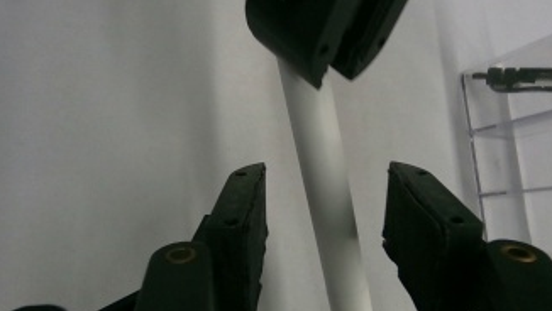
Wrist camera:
whether the marker located at (325,195) is farther from the viewer than point (517,225)
Answer yes or no.
=> no
Calculate the distance from point (275,39) to the marker located at (325,195).
=> approximately 4.1 cm
Depth estimate for point (275,39), please.
=> approximately 8.1 cm
In terms of depth, which comes first from the camera: point (41,87) or point (258,71)?
=> point (41,87)
Is it more than 24 cm from the camera to point (332,218)? Answer yes or no.
=> no
Who is nearer to the camera, point (513,205) or point (56,14)?
=> point (56,14)
Determine the distance from point (513,205) to point (258,71).
=> approximately 16.8 cm
